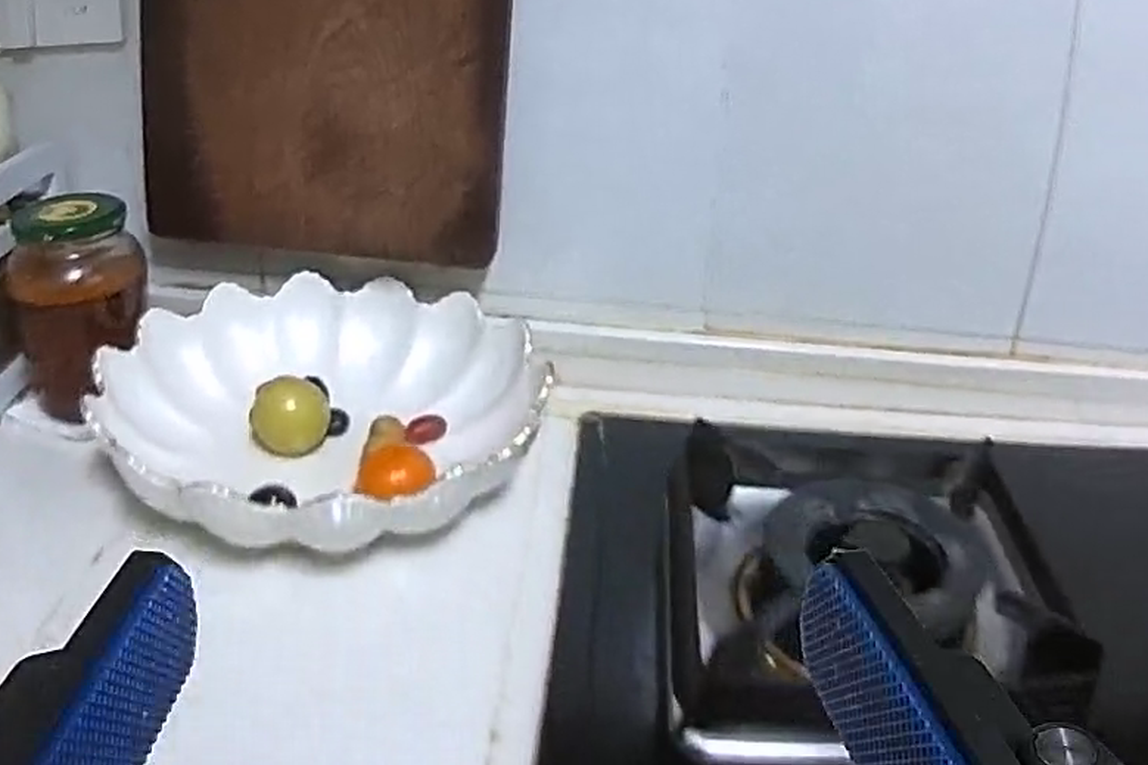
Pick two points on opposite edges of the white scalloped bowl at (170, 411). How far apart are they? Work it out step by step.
True size ≈ 27.3 cm
Edges: (95, 396), (538, 428)
Size in pixels = √((538 - 95)² + (428 - 396)²) = 444 px
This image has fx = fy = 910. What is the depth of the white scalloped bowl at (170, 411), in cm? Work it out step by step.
Depth = focal length × true size / size in pixels = 910 × 27.3 / 444 = 56.0 cm
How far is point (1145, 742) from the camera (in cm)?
32.9
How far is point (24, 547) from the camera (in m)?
0.466
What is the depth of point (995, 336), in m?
0.633
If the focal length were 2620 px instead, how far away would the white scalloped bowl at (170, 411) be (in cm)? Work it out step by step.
Depth = focal length × true size / size in pixels = 2620 × 27.3 / 444 = 161.1 cm
